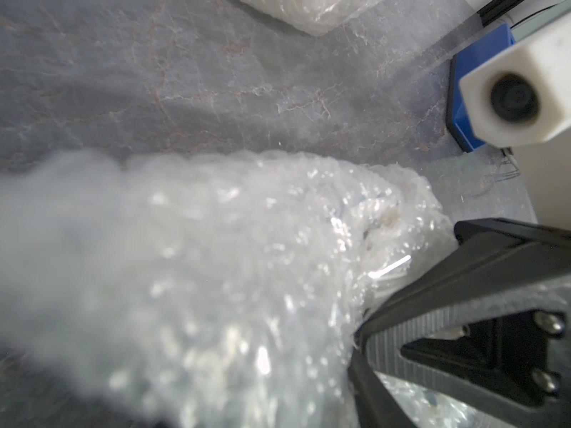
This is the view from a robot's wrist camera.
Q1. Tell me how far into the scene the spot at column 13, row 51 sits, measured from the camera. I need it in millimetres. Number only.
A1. 88

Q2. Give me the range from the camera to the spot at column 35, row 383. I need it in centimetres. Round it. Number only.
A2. 8

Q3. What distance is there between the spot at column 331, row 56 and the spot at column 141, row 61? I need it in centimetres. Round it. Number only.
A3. 15

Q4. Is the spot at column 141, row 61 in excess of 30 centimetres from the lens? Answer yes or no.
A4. No.

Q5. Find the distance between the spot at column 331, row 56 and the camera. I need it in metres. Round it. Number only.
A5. 0.20

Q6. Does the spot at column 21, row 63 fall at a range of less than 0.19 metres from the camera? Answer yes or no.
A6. Yes.

